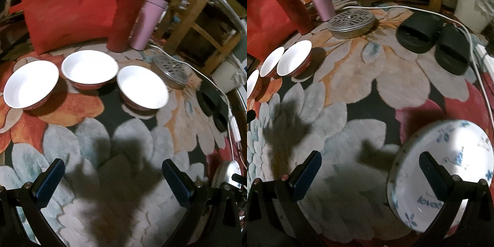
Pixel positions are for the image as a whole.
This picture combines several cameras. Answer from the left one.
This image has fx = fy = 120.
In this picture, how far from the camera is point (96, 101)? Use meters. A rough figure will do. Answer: Depth: 0.23 meters.
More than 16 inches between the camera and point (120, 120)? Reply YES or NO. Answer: NO
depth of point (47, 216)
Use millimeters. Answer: 114 millimeters from the camera.
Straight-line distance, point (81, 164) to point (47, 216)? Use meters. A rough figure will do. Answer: Looks like 0.12 meters.
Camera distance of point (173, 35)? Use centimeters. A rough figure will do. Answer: The depth is 34 centimeters.
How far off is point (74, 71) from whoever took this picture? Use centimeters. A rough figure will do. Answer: 22 centimeters or so.
